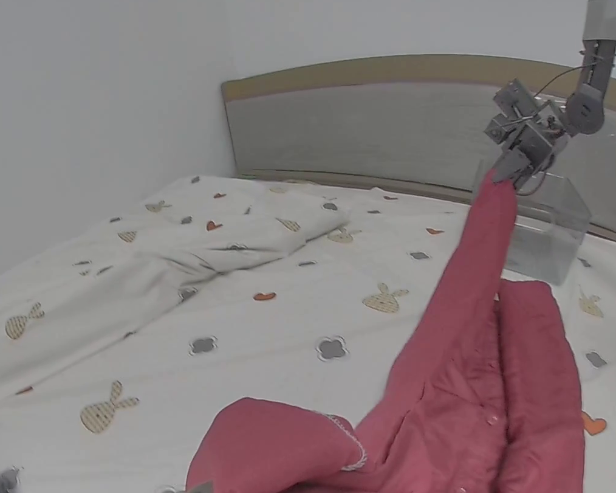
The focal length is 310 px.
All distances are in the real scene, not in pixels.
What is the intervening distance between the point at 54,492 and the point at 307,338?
1.280 ft

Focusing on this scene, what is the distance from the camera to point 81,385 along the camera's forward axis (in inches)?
13.73

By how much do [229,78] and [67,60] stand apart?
0.743 metres

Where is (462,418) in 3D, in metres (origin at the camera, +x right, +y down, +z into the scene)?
(0.180, 0.173, 0.308)

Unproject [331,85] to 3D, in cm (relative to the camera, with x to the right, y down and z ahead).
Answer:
(10.2, -55.5, 109.4)

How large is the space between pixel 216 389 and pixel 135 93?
1.049m

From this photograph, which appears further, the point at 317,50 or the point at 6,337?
the point at 317,50

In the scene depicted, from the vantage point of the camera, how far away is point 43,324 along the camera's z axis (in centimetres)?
39.3

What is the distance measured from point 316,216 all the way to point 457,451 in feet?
1.863

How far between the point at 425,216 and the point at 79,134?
3.362 feet

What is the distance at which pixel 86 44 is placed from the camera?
2.560ft

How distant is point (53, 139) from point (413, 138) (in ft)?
3.559

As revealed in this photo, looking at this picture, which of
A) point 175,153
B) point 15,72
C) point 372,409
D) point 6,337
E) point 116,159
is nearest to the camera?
point 372,409

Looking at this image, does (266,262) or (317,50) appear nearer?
(266,262)

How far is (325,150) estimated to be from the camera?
121.6 cm

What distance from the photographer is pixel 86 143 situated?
820 millimetres

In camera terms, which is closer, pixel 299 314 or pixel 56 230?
pixel 299 314

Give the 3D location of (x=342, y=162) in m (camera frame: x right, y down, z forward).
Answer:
(0.132, -0.306, 1.196)

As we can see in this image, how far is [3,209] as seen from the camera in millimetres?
614

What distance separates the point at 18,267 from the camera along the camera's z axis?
624 millimetres

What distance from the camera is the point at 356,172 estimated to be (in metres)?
1.184

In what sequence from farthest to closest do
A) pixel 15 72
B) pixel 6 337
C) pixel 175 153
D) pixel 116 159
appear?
pixel 175 153
pixel 116 159
pixel 15 72
pixel 6 337

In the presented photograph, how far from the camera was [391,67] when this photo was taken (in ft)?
3.293
